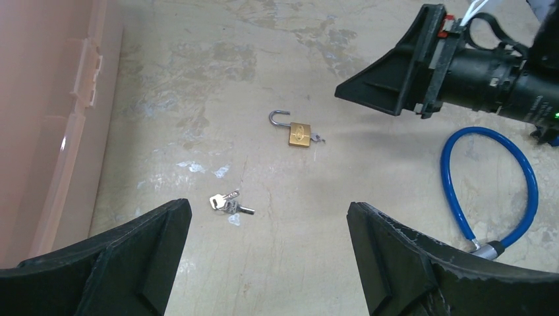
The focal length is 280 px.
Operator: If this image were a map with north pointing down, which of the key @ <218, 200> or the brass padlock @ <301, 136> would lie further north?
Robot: The key.
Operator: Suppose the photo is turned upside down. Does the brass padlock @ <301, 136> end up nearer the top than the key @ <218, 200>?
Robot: No.
